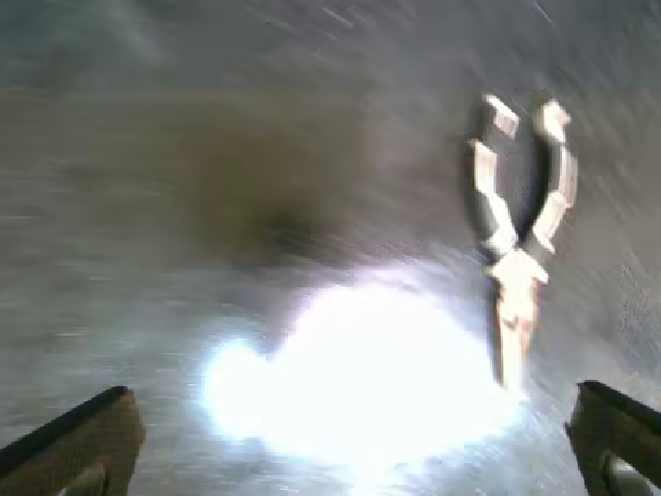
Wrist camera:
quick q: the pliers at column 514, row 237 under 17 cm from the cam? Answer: No
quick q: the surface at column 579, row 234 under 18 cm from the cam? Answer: No
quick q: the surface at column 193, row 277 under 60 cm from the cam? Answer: Yes
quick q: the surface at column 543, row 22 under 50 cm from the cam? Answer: Yes
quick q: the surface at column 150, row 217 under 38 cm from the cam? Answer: Yes
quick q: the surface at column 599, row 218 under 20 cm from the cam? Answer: No
